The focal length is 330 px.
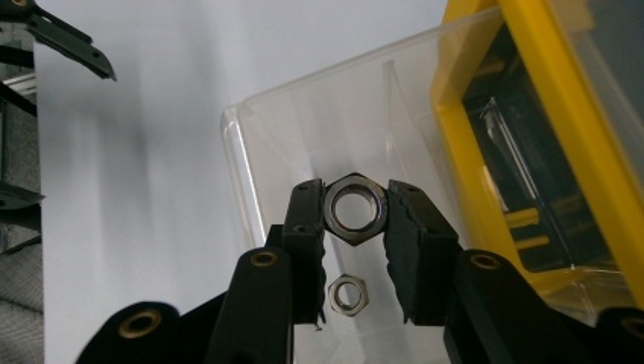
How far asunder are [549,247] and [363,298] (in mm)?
104

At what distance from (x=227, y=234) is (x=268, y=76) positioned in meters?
0.13

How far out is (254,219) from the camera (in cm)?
13.3

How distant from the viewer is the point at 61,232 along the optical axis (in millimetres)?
254

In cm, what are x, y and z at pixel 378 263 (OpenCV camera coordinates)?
(3.7, 5.3, 21.4)

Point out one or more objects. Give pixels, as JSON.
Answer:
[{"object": "steel nut", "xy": [354, 207]}]

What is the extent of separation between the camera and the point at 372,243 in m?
0.22

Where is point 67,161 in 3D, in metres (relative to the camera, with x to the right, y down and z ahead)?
(-0.209, -0.017, 0.269)

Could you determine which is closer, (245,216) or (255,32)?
(245,216)

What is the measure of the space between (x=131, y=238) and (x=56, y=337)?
8.3cm

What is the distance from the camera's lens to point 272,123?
6.43 inches

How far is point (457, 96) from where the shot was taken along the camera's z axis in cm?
18.3

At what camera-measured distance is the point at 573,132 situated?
0.332ft

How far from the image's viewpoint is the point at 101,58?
176mm

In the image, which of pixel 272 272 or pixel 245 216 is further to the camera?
pixel 245 216

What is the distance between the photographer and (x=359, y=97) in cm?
16.4

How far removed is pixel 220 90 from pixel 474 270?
0.25 m

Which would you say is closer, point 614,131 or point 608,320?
point 608,320
